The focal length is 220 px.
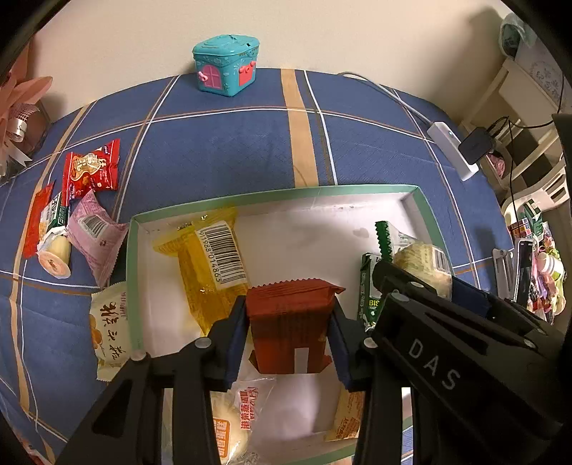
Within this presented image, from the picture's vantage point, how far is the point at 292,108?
259 mm

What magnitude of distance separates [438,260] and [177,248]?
0.592ft

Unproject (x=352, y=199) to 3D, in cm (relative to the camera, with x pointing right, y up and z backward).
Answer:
(6.7, 4.6, -20.9)

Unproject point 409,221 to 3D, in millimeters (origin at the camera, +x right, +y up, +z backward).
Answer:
(142, 28, -221)

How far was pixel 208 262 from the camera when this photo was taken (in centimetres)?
13.0

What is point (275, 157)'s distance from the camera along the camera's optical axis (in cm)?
22.5

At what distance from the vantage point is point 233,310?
0.097m

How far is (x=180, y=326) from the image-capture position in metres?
0.157

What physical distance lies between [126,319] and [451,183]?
44.3cm

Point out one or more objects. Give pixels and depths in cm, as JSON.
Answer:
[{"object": "yellow-orange packet", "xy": [349, 419], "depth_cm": 12.6}, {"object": "brown-red snack packet", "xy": [291, 322], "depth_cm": 9.6}, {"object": "green-rimmed tray", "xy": [129, 272], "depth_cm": 14.1}, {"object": "green-edged cake pack", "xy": [422, 258], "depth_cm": 12.1}, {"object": "white bun pack", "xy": [232, 422], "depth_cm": 9.9}, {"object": "yellow packet", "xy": [211, 265], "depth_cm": 13.0}]

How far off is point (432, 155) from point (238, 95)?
31.8cm

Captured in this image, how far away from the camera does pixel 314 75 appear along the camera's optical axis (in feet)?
1.023

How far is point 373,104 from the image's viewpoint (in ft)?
0.980

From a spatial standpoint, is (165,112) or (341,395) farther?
(165,112)

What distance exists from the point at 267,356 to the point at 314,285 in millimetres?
47

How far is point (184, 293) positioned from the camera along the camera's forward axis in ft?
0.545

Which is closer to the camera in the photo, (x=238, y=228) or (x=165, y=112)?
(x=238, y=228)

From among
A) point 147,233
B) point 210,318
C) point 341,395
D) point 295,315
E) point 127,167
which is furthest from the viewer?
point 127,167
